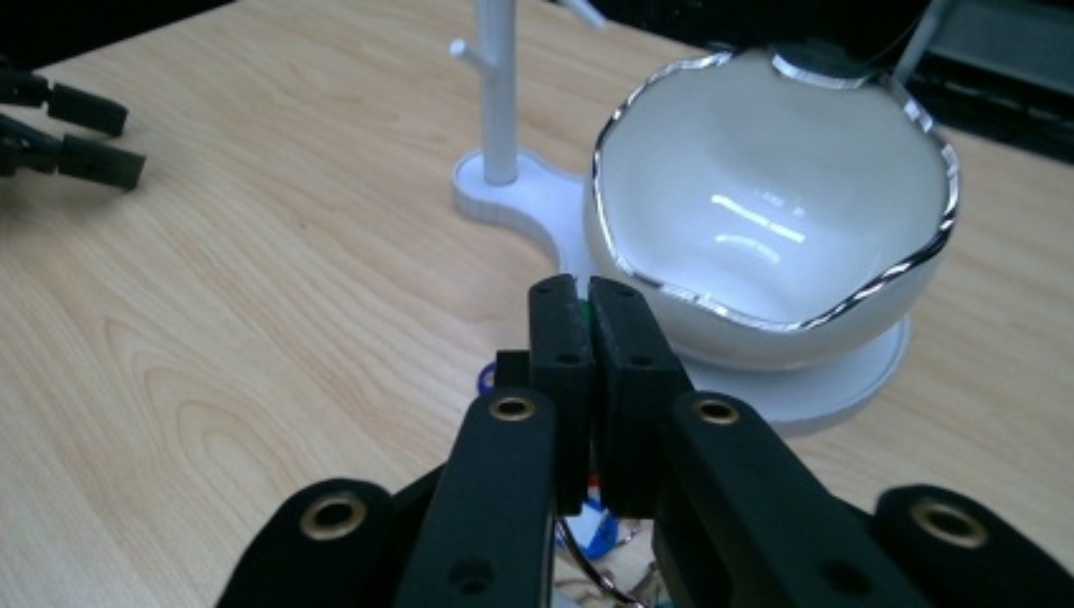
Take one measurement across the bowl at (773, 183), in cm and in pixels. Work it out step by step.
Real span ≈ 11.4 cm
Opposite edges: (733, 365), (801, 69)
Span in the image = √((801 − 733)² + (365 − 69)²) = 304 px
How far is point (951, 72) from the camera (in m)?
1.597
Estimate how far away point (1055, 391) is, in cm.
24.7
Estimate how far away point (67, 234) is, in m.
0.324
